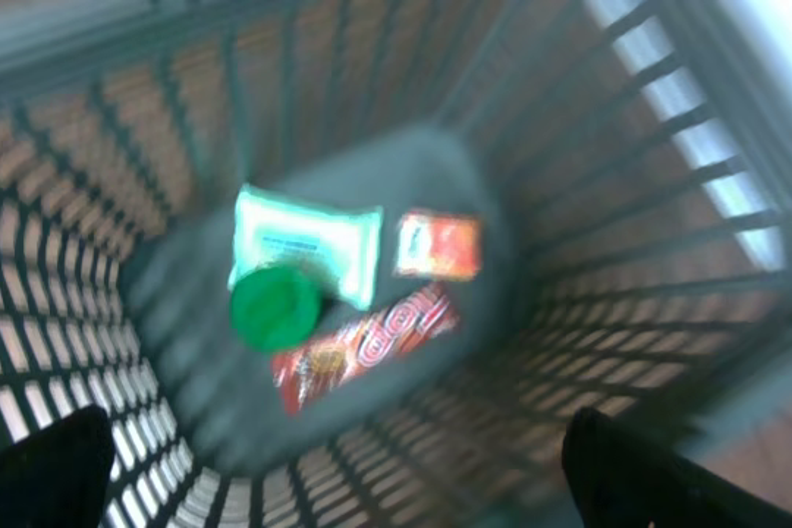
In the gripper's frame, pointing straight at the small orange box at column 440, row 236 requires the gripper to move down.
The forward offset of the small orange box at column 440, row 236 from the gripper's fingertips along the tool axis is 33.5 cm.
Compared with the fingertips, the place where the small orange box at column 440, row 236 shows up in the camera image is higher.
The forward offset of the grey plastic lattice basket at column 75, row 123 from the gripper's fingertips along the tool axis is 18.2 cm.
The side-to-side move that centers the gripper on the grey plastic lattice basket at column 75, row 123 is 13.5 cm left.
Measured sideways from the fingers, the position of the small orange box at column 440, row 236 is 9.7 cm right.
